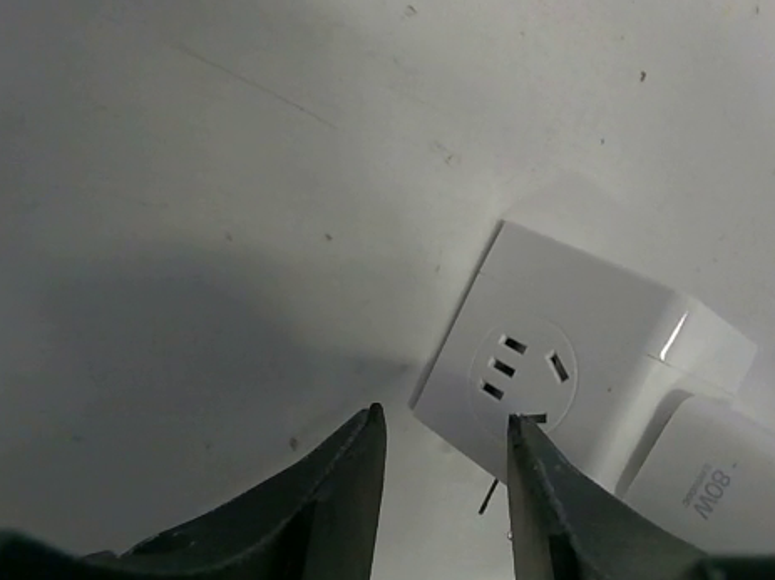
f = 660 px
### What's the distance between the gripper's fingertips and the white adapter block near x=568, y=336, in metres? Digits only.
0.036

